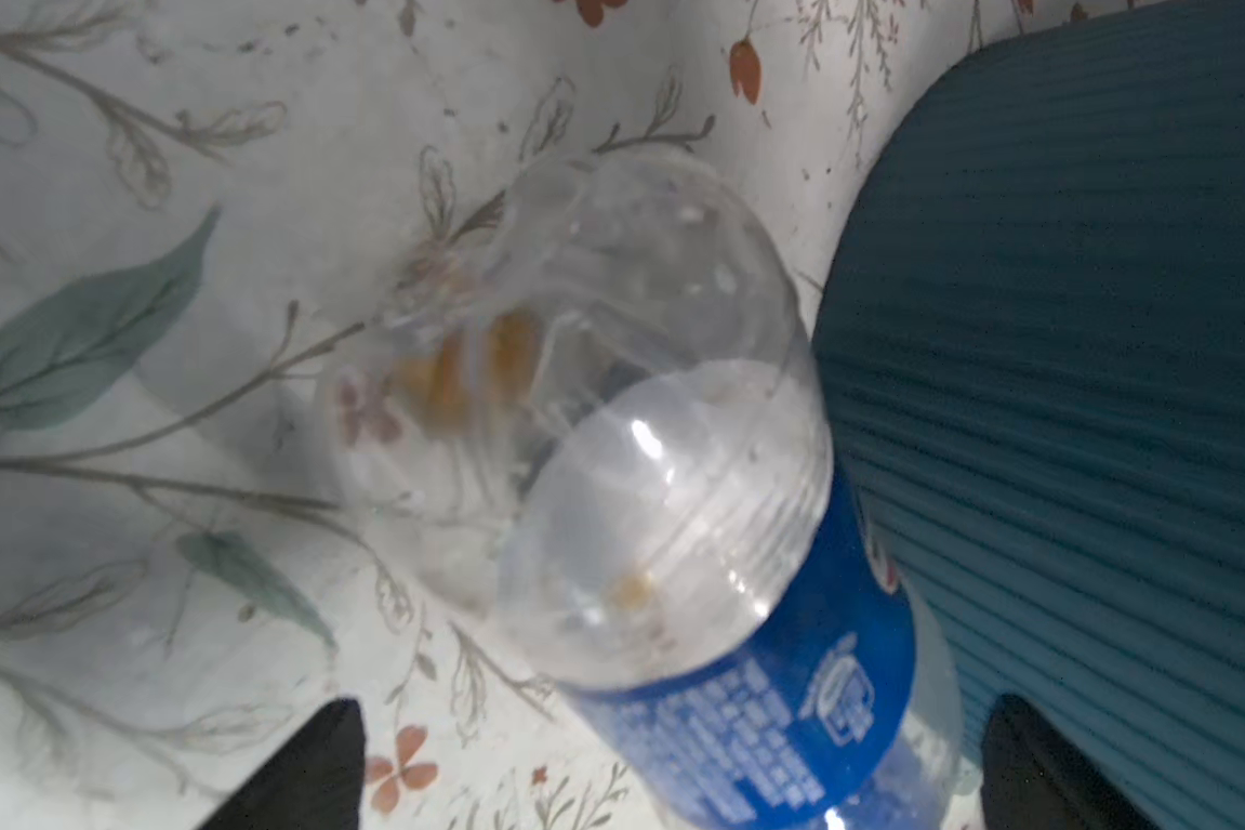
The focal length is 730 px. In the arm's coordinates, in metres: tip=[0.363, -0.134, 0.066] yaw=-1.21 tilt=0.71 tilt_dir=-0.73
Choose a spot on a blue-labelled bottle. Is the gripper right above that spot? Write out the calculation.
Blue-labelled bottle: pixel (730, 663)
Going straight down, the gripper lands at: (658, 744)
Offset right in the image ≈ 0.006 m
Offset up in the image ≈ 0.012 m
Image right, in the arm's axes = (cos(yaw), sin(yaw)) = (cos(-1.21), sin(-1.21)) = (0.353, -0.936)
Image up, in the arm's axes = (-sin(yaw), cos(yaw)) = (0.936, 0.353)
Move = offset right × image right + offset up × image up = 0.006 × (0.353, -0.936) + 0.012 × (0.936, 0.353) = (0.013, -0.001) m
New position = tip + move = (0.363, -0.134) + (0.013, -0.001) = (0.376, -0.135) m
Length of the move = √(0.013² + (-0.001)²) = 0.013 m
Lined up (within 0.02 m)? 0.013 < 0.02, so yes
